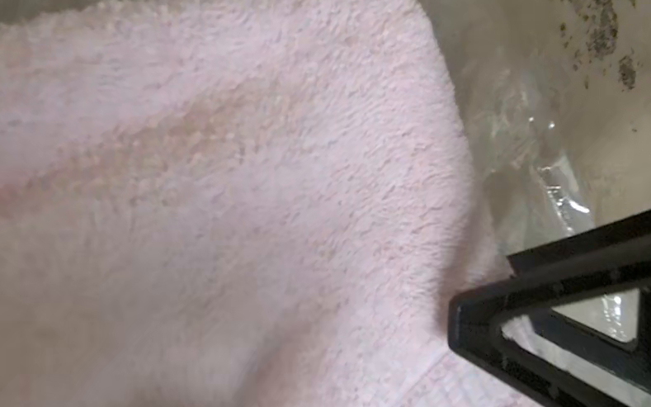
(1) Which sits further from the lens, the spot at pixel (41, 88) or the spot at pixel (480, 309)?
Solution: the spot at pixel (480, 309)
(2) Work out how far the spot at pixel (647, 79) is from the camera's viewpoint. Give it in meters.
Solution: about 0.317m
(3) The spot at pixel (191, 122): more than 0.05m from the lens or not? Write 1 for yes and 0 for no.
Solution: 1
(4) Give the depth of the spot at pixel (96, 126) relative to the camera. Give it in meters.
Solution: about 0.122m
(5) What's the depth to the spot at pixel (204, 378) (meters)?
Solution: about 0.128m
